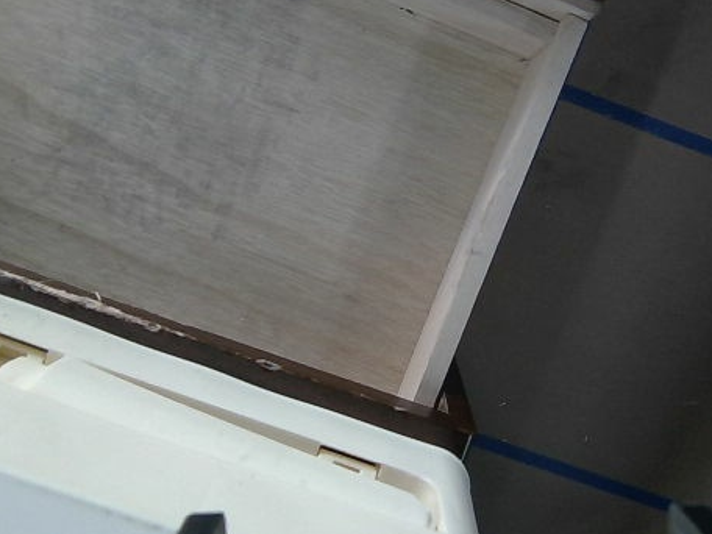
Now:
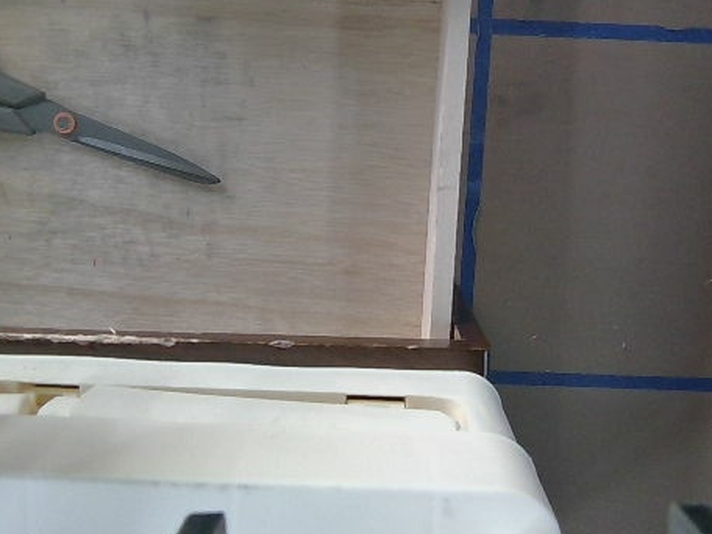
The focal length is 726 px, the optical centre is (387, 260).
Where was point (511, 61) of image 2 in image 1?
[569, 131]
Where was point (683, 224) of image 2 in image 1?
[681, 341]
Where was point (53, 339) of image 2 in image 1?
[34, 287]
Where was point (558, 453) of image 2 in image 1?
[487, 522]
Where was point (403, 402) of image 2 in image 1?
[376, 469]
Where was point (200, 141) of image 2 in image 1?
[244, 118]
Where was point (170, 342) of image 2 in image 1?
[155, 328]
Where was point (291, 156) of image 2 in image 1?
[330, 164]
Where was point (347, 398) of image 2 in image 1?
[320, 449]
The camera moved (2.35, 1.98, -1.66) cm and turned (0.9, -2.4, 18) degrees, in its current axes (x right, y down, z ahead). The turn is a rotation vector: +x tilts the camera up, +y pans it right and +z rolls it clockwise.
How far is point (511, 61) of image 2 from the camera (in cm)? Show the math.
Same point in image 1: (569, 131)
Lens distortion: small
Without the rotation = (569, 131) rotated by (-0.9, 2.4, -18) degrees = (553, 86)
Disparity in x = 553 - 511 = 42 px
Pixels from centre = 553 - 387 = 166 px
Depth = (focal length × move right - pixels from centre × move ahead) / disparity = (726 × 2.35 - 166 × (-1.66)) / 42 = (1706.1 - (-275.56)) / 42 = 1981.66 / 42 = 47.2 cm
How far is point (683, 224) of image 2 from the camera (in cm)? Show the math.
Same point in image 1: (681, 341)
Lens distortion: small
Without the rotation = (681, 341) rotated by (-0.9, 2.4, -18) degrees = (730, 252)
Disparity in x = 730 - 683 = 47 px
Pixels from centre = 730 - 387 = 343 px
Depth = (focal length × move right - pixels from centre × move ahead) / disparity = (726 × 2.35 - 343 × (-1.66)) / 47 = (1706.1 - (-569.38)) / 47 = 2275.48 / 47 = 48.4 cm
